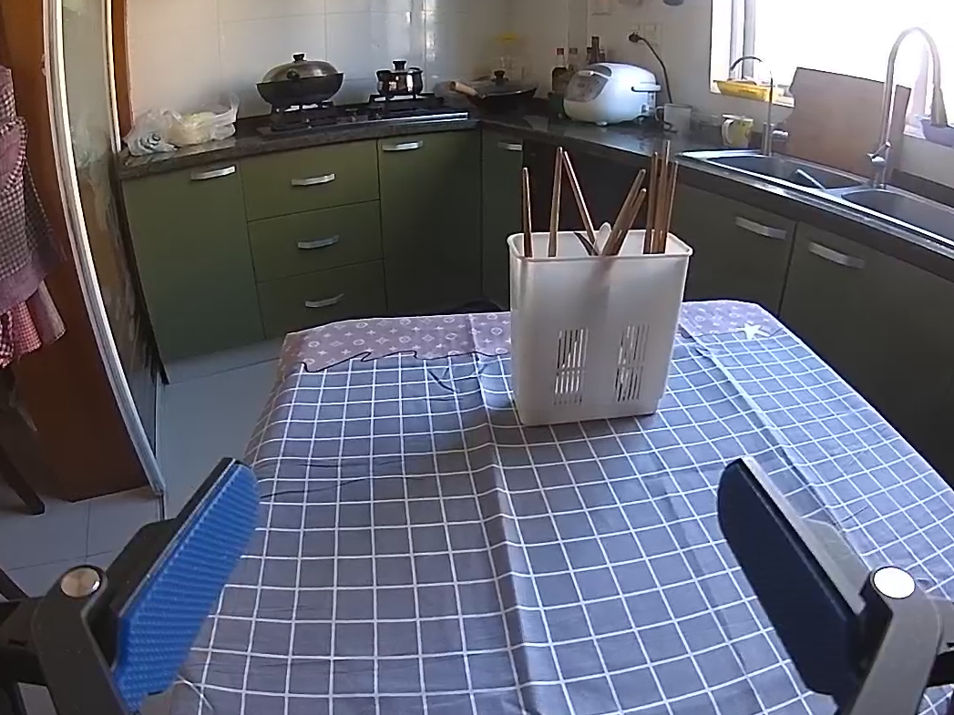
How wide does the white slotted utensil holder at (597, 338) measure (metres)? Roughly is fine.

0.14 metres

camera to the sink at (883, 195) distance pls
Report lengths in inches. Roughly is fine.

42 inches

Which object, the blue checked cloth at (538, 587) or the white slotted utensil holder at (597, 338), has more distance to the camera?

the white slotted utensil holder

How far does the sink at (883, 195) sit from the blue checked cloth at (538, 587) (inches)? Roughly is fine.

50 inches

